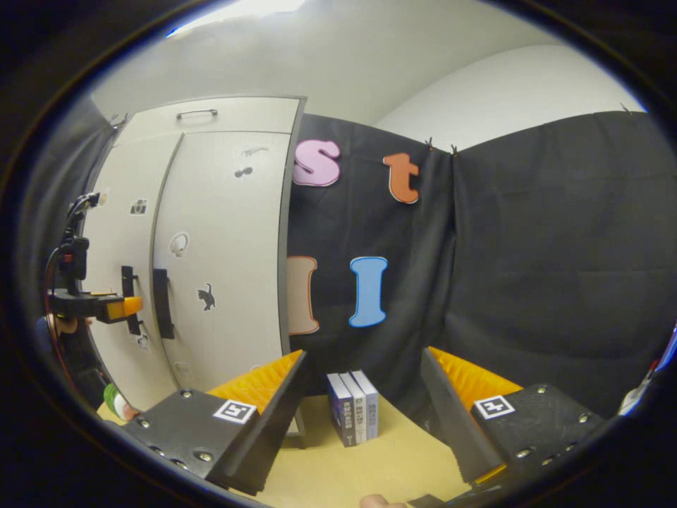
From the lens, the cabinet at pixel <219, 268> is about 42.2 centimetres away.
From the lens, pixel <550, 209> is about 49.1 centimetres away.
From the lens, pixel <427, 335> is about 86.8 centimetres away.
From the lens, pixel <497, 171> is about 70.5 centimetres away.
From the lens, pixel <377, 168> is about 90.3 centimetres away.
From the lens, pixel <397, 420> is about 63.4 centimetres away.
